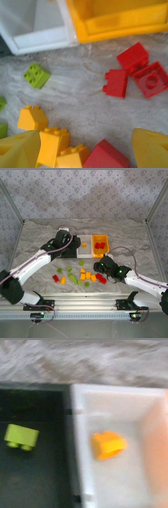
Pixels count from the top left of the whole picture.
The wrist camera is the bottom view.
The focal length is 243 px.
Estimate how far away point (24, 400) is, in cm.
26.9
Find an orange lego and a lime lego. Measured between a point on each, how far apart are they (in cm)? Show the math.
Orange lego: pixel (108, 444), depth ≈ 30.0 cm
Lime lego: pixel (21, 436), depth ≈ 27.7 cm
Offset in the image plane ≈ 10.1 cm
Depth offset = 30.0 - 27.7 = 2.3 cm
Straight-line distance = sqrt(offset in the image plane^2 + depth offset^2) = sqrt(10.1^2 + 2.3^2) = 10.4 cm
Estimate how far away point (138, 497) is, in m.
0.319
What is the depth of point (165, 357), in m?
0.436
